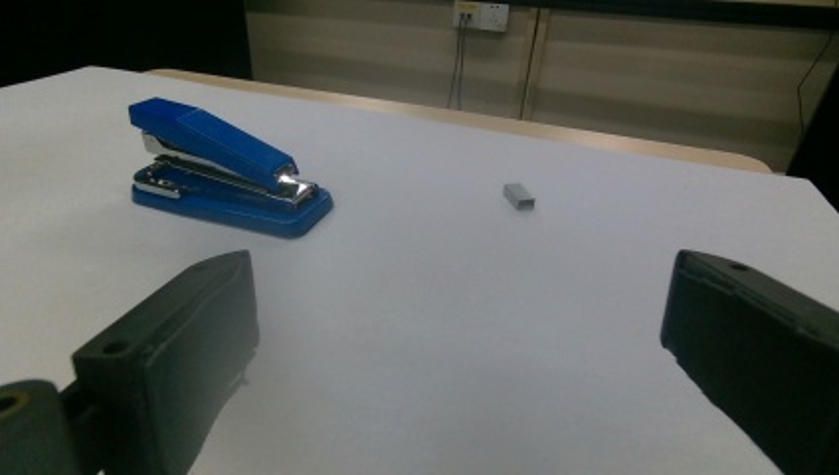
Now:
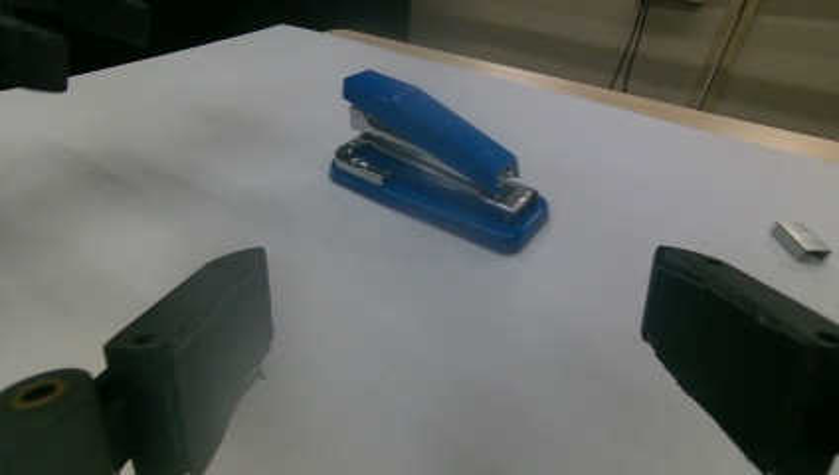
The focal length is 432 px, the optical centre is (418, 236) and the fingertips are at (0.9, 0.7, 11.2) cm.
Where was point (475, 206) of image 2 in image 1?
[265, 204]
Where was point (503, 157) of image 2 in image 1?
[281, 159]
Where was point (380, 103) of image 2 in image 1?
[165, 125]
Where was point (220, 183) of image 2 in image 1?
[13, 216]
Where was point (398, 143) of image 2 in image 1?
[191, 160]
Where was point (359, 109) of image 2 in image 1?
[149, 133]
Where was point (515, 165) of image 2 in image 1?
[293, 164]
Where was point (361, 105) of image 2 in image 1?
[150, 129]
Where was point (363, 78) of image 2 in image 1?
[148, 105]
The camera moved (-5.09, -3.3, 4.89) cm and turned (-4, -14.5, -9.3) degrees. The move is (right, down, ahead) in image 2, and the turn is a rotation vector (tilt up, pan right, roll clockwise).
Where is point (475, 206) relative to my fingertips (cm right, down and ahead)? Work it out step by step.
Match in image 1: (265, 204)
Lens distortion: small
With the camera's turn undone = (265, 204) rotated by (4, 14.5, 9.3) degrees = (388, 161)
Parallax in x = 388 - 475 = -87 px
Pixels from centre = 388 - 418 = -30 px
Depth = (focal length * move right - pixels from centre * move ahead) / parallax = (432 * (-5.09) - (-30) * 4.89) / (-87) = (-2198.88 - (-146.7)) / (-87) = -2052.18 / (-87) = 23.6 cm
Right of the camera = (x - centre x) * depth / focal length = (475 - 418) * 23.6 / 432 = 3.1 cm
Down from the camera = (y - centre y) * depth / focal length = (206 - 236) * 23.6 / 432 = -1.6 cm
Offset = (right, down, depth) - fingertips = (3.1, -1.6, 23.6) - (0.9, 0.7, 11.2) = (2.2, -2.3, 12.4) cm
If I closed now, would that point be between the fingertips? no
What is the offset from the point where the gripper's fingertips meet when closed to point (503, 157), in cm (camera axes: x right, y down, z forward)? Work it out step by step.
Match in image 1: (281, 159)
Lens distortion: small
With the camera's turn undone = (281, 159) rotated by (4, 14.5, 9.3) degrees = (409, 119)
Parallax in x = 409 - 503 = -94 px
Pixels from centre = 409 - 418 = -9 px
Depth = (focal length * move right - pixels from centre * move ahead) / parallax = (432 * (-5.09) - (-9) * 4.89) / (-94) = (-2198.88 - (-44.01)) / (-94) = -2154.87 / (-94) = 22.9 cm
Right of the camera = (x - centre x) * depth / focal length = (503 - 418) * 22.9 / 432 = 4.5 cm
Down from the camera = (y - centre y) * depth / focal length = (157 - 236) * 22.9 / 432 = -4.2 cm
Offset = (right, down, depth) - fingertips = (4.5, -4.2, 22.9) - (0.9, 0.7, 11.2) = (3.6, -4.9, 11.7) cm
If I closed now, would that point be between the fingertips? no
